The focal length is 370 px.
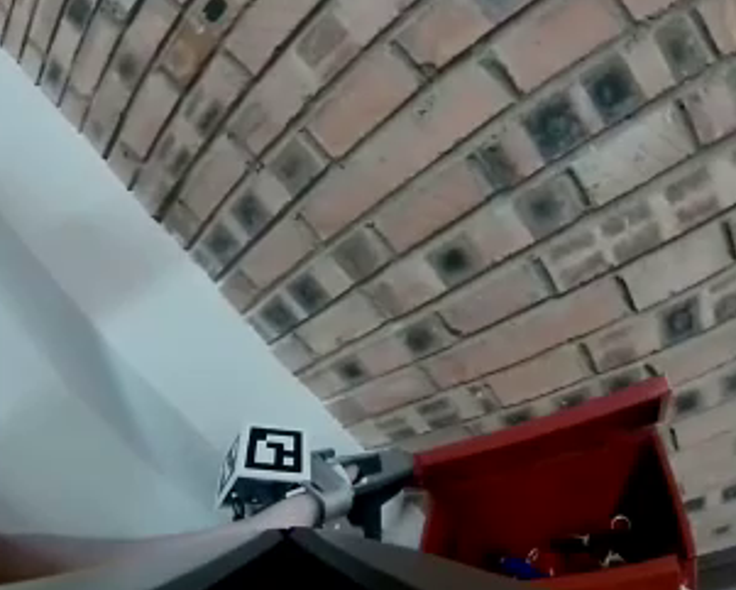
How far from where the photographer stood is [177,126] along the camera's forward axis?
0.40 m

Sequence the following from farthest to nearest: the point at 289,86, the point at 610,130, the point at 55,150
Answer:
the point at 55,150 > the point at 289,86 > the point at 610,130

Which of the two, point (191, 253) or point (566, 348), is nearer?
point (566, 348)

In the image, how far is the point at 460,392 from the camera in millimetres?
481

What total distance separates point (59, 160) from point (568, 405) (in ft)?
2.47

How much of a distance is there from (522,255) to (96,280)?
0.48m

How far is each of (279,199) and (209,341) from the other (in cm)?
20.7

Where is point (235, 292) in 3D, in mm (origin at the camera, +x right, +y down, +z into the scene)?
(-184, -6, 496)

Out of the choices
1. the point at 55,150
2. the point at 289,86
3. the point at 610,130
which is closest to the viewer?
the point at 610,130

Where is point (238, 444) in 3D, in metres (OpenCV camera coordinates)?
(-0.116, 0.136, 0.303)

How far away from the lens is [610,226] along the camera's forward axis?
345mm

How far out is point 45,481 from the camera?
343 millimetres

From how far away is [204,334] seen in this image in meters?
0.45

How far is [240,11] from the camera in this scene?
1.059ft

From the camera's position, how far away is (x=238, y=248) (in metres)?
0.46

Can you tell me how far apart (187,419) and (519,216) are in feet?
1.39

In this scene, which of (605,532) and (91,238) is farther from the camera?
(605,532)

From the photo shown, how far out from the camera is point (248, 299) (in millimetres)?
497

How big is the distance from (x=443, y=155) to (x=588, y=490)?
468 mm

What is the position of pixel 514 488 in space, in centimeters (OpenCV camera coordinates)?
(22.1, 26.8, 48.4)

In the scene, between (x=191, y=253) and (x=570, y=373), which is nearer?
(x=570, y=373)

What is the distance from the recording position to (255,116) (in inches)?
14.80

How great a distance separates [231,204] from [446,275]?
0.27 metres
